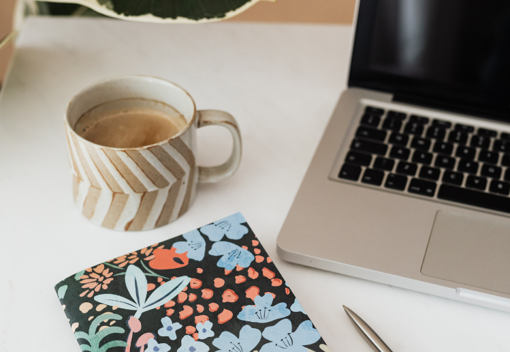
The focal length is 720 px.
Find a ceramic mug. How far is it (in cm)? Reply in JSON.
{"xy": [144, 167], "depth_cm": 45.9}
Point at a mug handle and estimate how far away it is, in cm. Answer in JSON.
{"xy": [235, 149], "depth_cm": 51.4}
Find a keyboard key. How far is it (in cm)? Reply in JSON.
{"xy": [368, 147], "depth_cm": 55.4}
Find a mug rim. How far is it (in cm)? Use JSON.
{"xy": [122, 77], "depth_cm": 50.7}
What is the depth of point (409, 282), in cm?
47.0
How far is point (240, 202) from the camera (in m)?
0.536
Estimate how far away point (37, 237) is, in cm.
50.3
